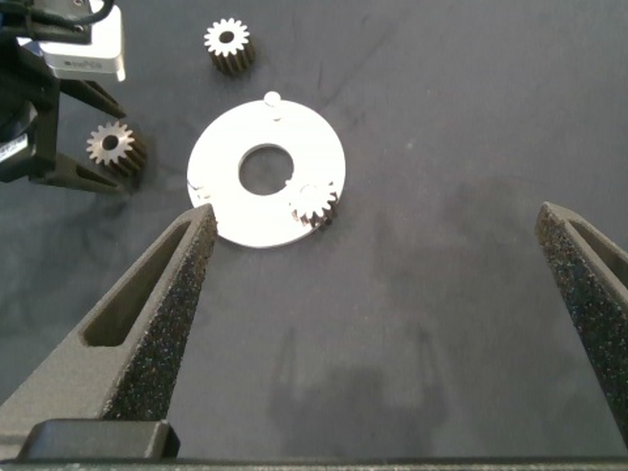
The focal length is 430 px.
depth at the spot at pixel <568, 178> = 0.350 m
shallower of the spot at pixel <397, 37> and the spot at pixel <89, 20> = The spot at pixel <89, 20>
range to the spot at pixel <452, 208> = 0.353 m
